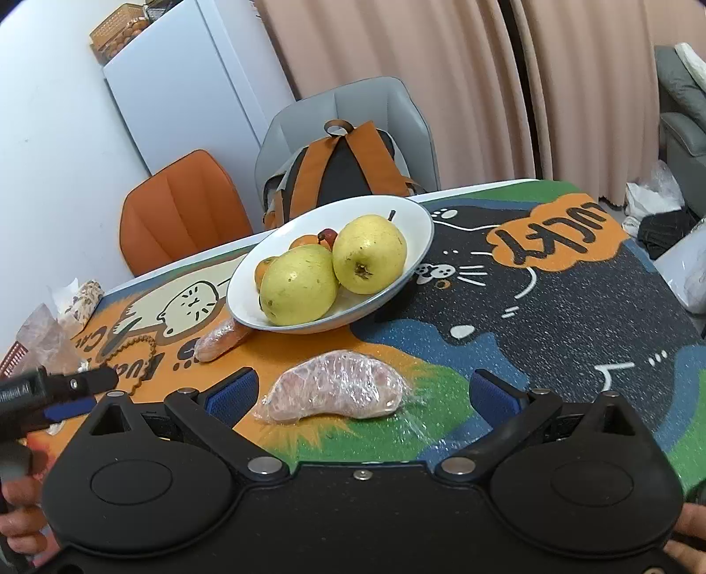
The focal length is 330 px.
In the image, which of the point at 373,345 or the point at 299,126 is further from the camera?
the point at 299,126

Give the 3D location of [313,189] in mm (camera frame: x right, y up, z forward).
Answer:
(-106, 216, 676)

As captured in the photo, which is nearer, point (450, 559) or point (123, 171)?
point (450, 559)

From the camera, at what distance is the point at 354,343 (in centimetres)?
25.5

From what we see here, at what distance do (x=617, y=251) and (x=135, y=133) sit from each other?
1414 millimetres

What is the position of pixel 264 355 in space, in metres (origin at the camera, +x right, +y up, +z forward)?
(-0.087, -0.057, 0.277)

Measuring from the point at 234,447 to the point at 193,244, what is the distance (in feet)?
3.779

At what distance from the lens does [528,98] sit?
3.746 feet

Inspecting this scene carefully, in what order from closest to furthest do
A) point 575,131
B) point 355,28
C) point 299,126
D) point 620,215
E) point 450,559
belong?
point 450,559
point 299,126
point 355,28
point 575,131
point 620,215

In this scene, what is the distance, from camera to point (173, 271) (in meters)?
0.525

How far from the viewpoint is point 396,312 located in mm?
268

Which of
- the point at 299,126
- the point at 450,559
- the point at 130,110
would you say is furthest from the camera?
the point at 130,110

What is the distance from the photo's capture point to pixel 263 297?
0.817ft

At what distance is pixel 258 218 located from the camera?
109.6 centimetres

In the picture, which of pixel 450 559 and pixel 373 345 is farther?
pixel 373 345

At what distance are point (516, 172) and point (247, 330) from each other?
4.868 ft

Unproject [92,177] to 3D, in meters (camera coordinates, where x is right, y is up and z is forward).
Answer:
(-0.931, 0.390, 0.794)

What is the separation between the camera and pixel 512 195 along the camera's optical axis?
35.5 cm

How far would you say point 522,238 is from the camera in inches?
11.41

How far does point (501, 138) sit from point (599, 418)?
4.922ft

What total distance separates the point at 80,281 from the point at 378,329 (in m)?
1.014

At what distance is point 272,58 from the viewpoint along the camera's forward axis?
107.0 centimetres

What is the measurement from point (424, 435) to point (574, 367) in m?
0.105
